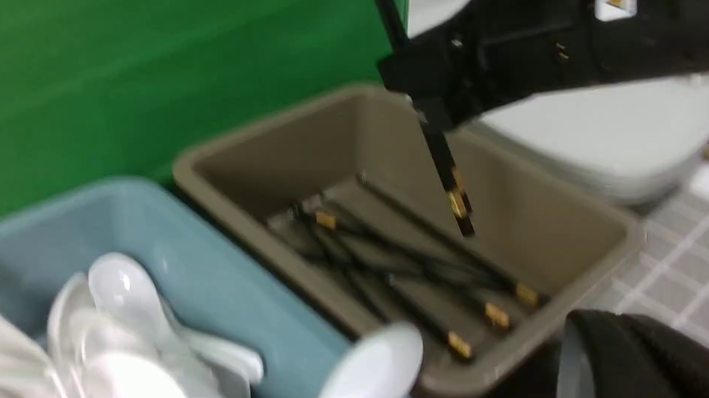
- From where this photo was taken, how far away is the point at (693, 8)? (in cm)
- 25.9 cm
- Tell me the distance from the viewpoint to the point at (392, 172). (in cm)
- 63.0 cm
- For this image, determine the depth of the point at (569, 297). (in cm)
- 42.9 cm
- Is the point at (317, 394) nearer the camera than the point at (493, 181) is? True or false?
- True
- Which is the far one, the point at (663, 44) or the point at (347, 346)?
- The point at (347, 346)
- Estimate the real-world distance between the point at (493, 181) and the point at (693, 8). (in cm)
- 30.0 cm
- The point at (317, 394) to the point at (347, 346), how far? (in cm)
- 3.7 cm
